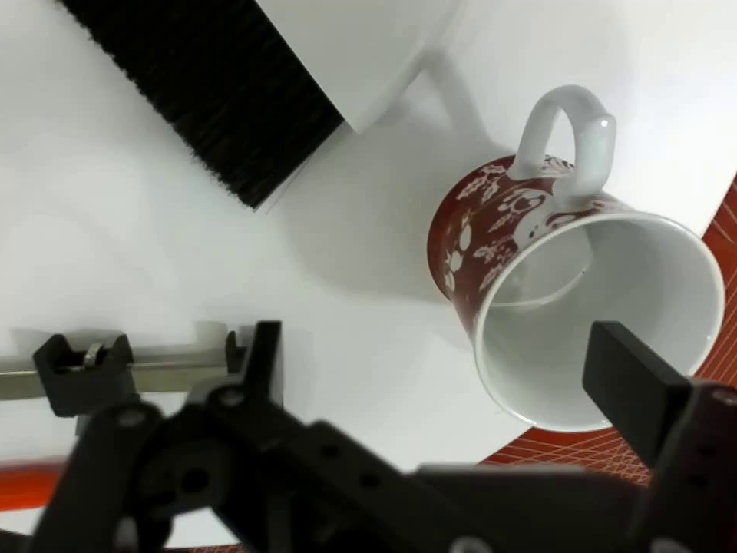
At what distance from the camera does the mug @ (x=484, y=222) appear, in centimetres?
24.6 centimetres
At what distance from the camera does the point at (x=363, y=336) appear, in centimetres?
31.9 centimetres
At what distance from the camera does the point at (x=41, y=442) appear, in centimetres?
32.3 centimetres
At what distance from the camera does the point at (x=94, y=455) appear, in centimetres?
9.2 centimetres
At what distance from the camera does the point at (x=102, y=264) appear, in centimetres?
27.9 centimetres
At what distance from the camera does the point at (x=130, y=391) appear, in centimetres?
29.5 centimetres
